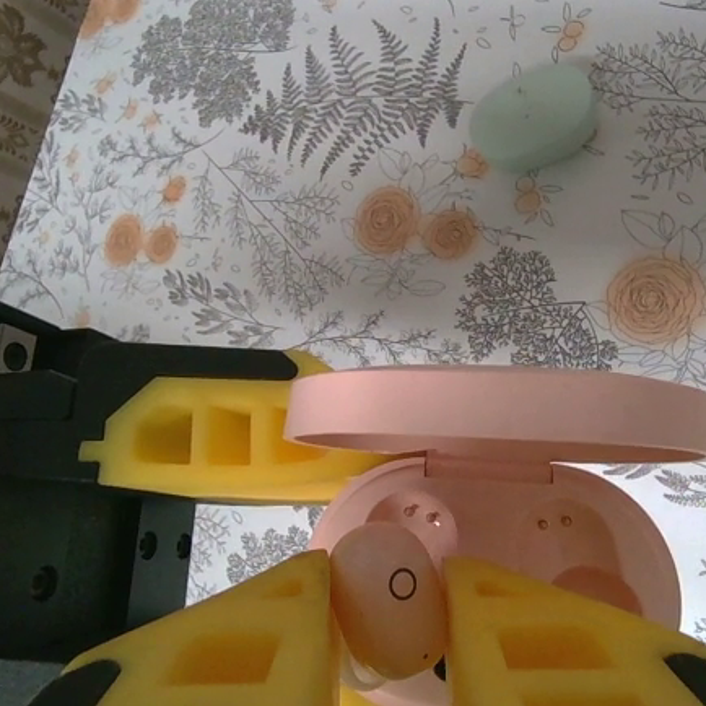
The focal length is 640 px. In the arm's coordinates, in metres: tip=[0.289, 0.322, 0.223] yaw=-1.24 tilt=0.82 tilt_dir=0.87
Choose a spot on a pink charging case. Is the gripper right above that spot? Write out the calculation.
Pink charging case: pixel (480, 487)
Spot straight below the gripper: (390, 586)
Offset right in the image ≈ 0.009 m
Offset up in the image ≈ 0.014 m
Image right, in the arm's axes = (cos(yaw), sin(yaw)) = (cos(-1.24), sin(-1.24)) = (0.325, -0.946)
Image up, in the arm's axes = (-sin(yaw), cos(yaw)) = (0.946, 0.325)
Move = offset right · image right + offset up · image up = 0.009 · (0.325, -0.946) + 0.014 · (0.946, 0.325) = (0.016, -0.004) m
Goal = tip + move = (0.289, 0.322) + (0.016, -0.004) = (0.305, 0.318) m
Distance to move = √(0.016² + (-0.004)²) = 0.016 m
Lined up (within 0.02 m)? 0.016 < 0.02, so yes
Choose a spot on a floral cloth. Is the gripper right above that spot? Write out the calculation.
Floral cloth: pixel (259, 174)
Spot straight below the gripper: (390, 586)
Offset right in the image ≈ -0.197 m
Offset up in the image ≈ 0.217 m
Image right, in the arm's axes = (cos(yaw), sin(yaw)) = (cos(-1.24), sin(-1.24)) = (0.325, -0.946)
Image up, in the arm's axes = (-sin(yaw), cos(yaw)) = (0.946, 0.325)
Move = offset right · image right + offset up · image up = -0.197 · (0.325, -0.946) + 0.217 · (0.946, 0.325) = (0.141, 0.257) m
Goal = tip + move = (0.289, 0.322) + (0.141, 0.257) = (0.430, 0.579) m
Distance to move = √(0.141² + 0.257²) = 0.293 m
Lined up (within 0.02 m)? 0.293 ≥ 0.02, so no
